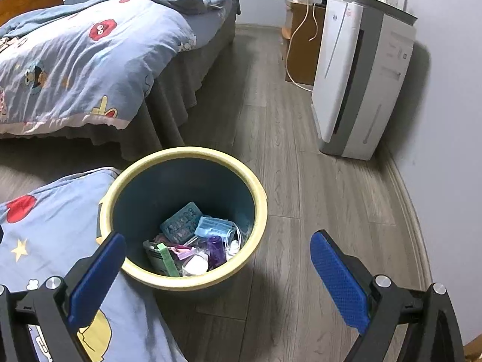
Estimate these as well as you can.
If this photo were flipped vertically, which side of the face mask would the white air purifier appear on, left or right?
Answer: right
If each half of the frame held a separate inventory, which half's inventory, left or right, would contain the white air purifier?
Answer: right
